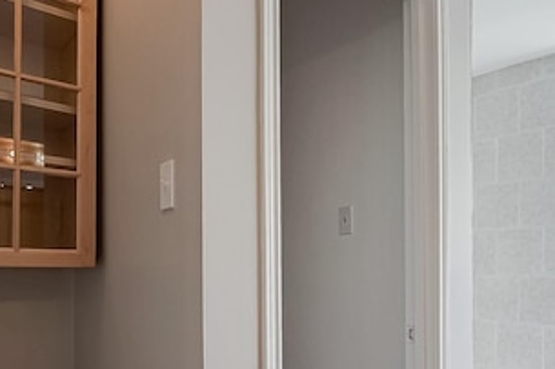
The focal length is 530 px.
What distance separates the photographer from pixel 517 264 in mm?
3169

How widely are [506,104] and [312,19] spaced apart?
5.46ft

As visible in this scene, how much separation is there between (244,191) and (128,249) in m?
0.50

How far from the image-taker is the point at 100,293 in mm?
1728

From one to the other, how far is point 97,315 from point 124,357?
25 cm

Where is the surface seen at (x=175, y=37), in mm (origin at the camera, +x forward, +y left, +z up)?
(1361, 236, 345)

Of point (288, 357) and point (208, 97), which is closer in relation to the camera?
point (208, 97)

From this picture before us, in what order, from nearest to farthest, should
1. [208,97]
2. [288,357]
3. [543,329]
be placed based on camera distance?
1. [208,97]
2. [288,357]
3. [543,329]

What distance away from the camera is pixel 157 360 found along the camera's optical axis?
1.35 meters

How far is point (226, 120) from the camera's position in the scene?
125 cm

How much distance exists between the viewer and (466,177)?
176 centimetres

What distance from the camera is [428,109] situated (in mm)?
1713

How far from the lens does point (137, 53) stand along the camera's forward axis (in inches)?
62.4

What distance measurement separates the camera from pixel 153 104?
4.79ft

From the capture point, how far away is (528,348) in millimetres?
3052

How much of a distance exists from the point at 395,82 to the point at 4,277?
1511 mm

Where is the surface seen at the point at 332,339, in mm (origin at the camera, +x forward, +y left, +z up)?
(2145, -233, -655)

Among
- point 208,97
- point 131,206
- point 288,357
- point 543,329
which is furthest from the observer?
point 543,329

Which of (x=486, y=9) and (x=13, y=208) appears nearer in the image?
(x=13, y=208)

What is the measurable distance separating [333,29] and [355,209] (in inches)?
30.5

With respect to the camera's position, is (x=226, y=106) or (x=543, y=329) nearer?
(x=226, y=106)

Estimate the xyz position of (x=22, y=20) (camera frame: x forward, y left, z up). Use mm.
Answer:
(1735, 740, 470)

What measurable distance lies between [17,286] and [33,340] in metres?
0.20
